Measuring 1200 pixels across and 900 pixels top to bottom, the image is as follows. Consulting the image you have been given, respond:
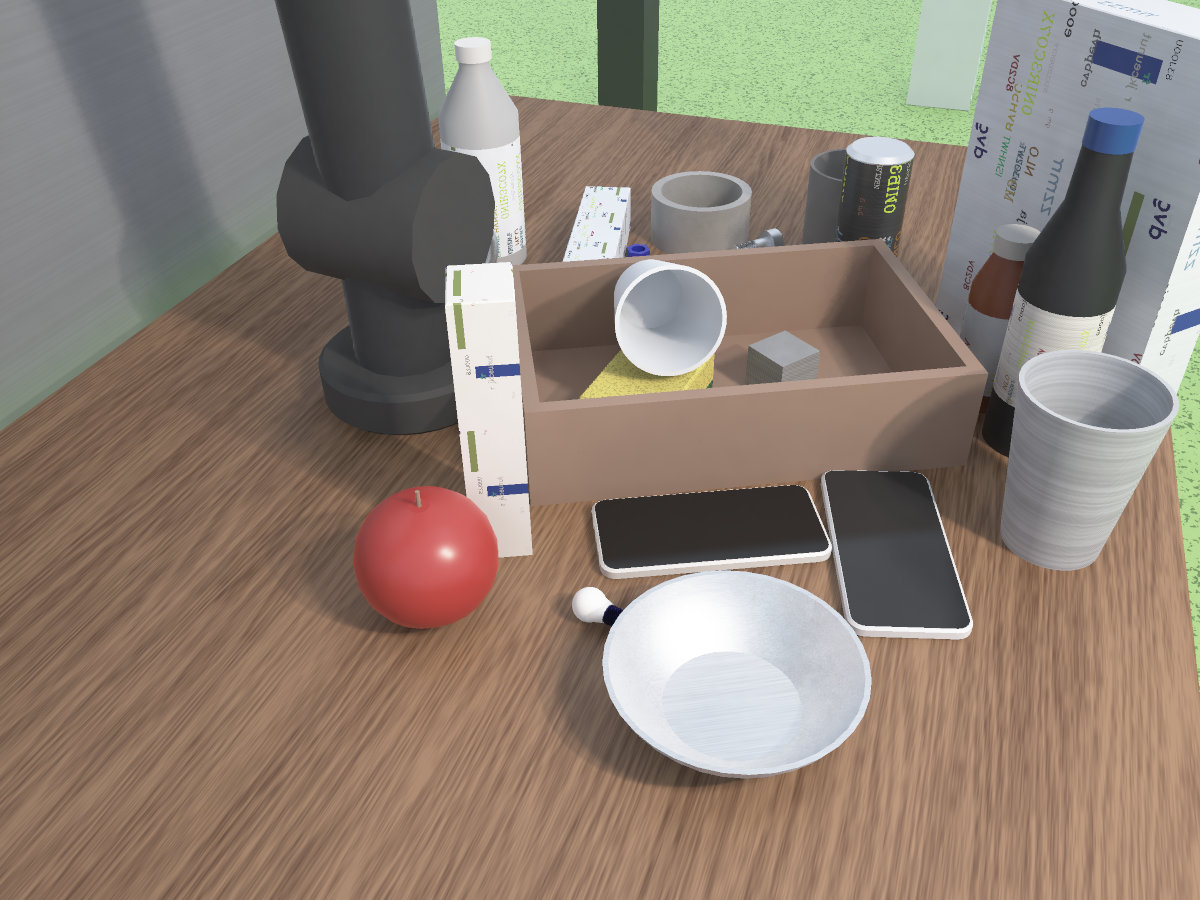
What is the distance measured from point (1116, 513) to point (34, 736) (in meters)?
0.610

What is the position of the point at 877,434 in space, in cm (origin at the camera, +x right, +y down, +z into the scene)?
(18.4, -1.0, 70.1)

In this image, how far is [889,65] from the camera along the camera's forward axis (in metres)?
3.405

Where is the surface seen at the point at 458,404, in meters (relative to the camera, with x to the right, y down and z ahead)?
(-0.078, -0.025, 0.587)

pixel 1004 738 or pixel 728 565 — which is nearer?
pixel 1004 738

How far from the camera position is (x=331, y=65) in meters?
0.621

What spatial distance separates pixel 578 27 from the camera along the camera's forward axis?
3.801 metres

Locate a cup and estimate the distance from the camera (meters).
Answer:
(668, 317), 0.806 meters

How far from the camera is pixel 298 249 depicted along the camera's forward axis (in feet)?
2.357

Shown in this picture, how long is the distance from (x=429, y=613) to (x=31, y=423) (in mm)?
402

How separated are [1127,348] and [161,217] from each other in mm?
800

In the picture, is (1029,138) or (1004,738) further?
(1029,138)

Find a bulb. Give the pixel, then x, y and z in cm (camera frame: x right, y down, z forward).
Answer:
[594, 607], at (-0.3, 8.9, 60.1)

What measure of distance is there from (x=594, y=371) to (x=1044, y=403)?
1.082 ft

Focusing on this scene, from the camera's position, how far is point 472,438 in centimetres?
60.1

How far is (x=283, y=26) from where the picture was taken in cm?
62.7

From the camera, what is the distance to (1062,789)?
51.9cm

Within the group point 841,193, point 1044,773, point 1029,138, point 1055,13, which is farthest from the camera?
point 841,193

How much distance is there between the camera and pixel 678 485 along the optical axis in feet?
2.310
